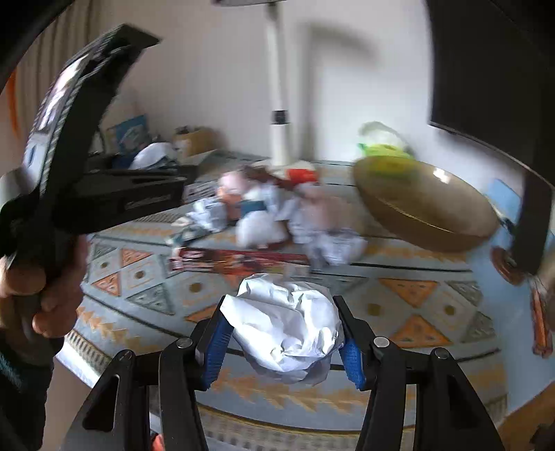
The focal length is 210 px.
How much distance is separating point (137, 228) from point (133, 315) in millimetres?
213

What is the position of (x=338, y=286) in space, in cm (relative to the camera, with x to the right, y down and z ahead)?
(6.4, 4.7, 22.6)

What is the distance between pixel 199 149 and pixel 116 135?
0.900 ft

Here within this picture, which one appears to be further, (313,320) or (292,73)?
(292,73)

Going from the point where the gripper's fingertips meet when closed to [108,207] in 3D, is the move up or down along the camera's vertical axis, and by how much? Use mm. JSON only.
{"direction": "up", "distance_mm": 56}

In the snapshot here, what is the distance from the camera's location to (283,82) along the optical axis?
1.094 feet

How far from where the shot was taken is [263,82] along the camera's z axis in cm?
39.6

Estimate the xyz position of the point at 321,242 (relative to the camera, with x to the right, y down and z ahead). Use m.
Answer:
(0.045, -0.001, 0.228)

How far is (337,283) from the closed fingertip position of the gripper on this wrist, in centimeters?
11.8

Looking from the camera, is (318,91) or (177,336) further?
(318,91)

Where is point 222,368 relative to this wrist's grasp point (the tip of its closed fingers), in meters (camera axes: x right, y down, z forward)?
(-0.051, 0.073, 0.032)

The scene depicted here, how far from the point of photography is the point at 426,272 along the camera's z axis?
0.23 m

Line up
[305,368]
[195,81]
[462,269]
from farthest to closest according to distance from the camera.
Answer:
[195,81], [462,269], [305,368]

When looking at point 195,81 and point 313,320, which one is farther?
point 195,81

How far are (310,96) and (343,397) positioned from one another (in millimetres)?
527

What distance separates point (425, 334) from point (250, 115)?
1.809 feet

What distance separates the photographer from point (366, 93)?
1.168 feet

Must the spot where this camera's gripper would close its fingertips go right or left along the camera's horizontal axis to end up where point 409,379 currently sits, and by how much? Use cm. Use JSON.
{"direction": "right", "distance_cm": 4.9}

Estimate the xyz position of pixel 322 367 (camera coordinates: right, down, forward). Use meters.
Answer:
(0.021, 0.062, 0.093)

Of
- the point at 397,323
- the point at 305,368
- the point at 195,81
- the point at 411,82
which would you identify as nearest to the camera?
the point at 305,368

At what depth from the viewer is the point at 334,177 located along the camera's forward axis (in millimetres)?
453

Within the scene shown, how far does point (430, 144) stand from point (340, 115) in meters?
0.23

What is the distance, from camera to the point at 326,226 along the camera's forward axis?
0.741ft

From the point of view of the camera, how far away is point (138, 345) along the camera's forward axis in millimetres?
172

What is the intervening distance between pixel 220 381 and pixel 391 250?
0.26m

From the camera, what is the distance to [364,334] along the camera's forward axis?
8.0 centimetres

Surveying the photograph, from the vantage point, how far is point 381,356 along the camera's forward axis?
0.07m
